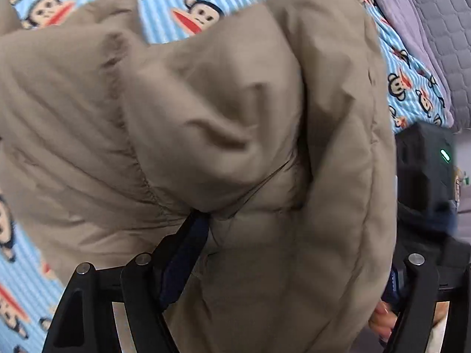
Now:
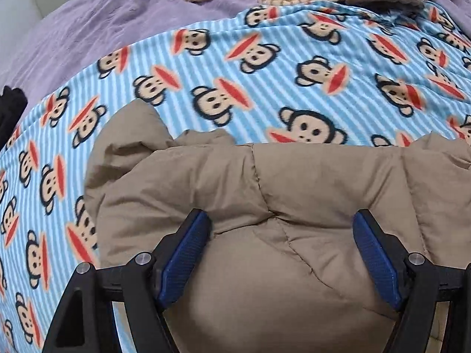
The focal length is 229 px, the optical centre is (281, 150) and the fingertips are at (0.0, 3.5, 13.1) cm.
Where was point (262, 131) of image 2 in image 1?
[168, 9]
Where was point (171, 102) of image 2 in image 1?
out of view
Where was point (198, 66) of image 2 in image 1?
out of view
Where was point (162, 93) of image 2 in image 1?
out of view
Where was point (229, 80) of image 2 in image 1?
out of view
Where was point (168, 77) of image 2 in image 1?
out of view
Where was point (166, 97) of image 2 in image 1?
out of view
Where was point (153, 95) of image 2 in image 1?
out of view
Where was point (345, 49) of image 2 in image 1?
out of view
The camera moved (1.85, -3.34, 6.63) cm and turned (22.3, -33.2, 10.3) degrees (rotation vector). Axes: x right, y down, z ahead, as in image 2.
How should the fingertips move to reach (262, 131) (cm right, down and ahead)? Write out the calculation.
Same point in image 1: (168, 9)
Lens distortion: too large to triangulate
Depth by eye ≈ 24.5 cm
Right of the camera = (x − centre x) × depth / focal length = (262 − 281) × 24.5 / 229 = -2.0 cm
Down from the camera = (y − centre y) × depth / focal length = (131 − 150) × 24.5 / 229 = -2.0 cm
Offset = (right, down, depth) − fingertips = (-2.0, -2.0, 24.5) − (0.0, 3.5, 13.1) = (-2.0, -5.5, 11.4) cm
If I closed now, would that point be between the fingertips? no
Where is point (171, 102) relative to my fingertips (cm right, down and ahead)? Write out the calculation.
Same point in image 1: out of view, so can't triangulate
Depth by eye ≈ 26.4 cm
Right of the camera ≈ -14.1 cm
Down from the camera ≈ -6.2 cm
Offset = (right, down, depth) − fingertips = (-14.1, -6.2, 26.4) − (0.0, 3.5, 13.1) = (-14.1, -9.7, 13.3) cm
If I closed now, would that point be between the fingertips? no
